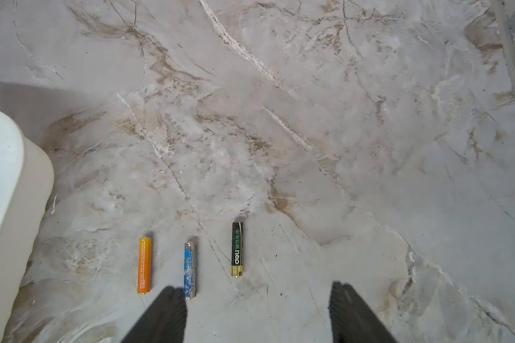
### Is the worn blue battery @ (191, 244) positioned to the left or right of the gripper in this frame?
Left

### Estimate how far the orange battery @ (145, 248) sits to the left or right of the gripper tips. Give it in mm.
Left: 103mm

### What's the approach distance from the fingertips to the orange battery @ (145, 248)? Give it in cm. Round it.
13cm

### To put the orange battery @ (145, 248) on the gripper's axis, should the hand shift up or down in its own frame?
Down

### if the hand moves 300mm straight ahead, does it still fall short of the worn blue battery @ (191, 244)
No

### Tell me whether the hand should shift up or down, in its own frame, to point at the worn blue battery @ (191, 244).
Down

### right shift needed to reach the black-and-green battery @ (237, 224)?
No

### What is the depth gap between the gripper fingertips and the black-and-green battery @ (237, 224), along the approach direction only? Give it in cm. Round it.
14cm

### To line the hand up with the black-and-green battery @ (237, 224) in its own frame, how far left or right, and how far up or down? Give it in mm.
Left: 22mm / down: 104mm

